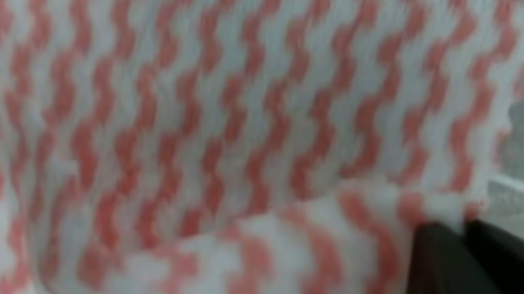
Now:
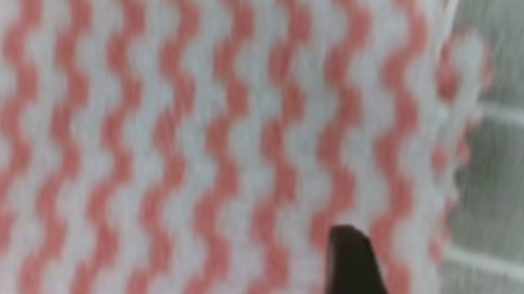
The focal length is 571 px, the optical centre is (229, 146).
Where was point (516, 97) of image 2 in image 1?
out of view
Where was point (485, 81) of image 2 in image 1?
out of view
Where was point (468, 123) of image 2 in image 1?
[522, 72]
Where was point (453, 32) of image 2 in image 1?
out of view
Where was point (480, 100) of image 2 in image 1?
out of view
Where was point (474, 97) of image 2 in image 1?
out of view
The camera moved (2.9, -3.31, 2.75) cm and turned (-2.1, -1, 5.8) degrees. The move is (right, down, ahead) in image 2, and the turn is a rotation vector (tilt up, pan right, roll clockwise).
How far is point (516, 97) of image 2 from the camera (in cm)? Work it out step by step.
Match in image 1: out of view, so can't triangulate
Depth by eye ≈ 14.8 cm
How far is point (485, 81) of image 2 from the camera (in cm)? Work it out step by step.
Match in image 1: out of view, so can't triangulate
Depth by eye ≈ 14.9 cm
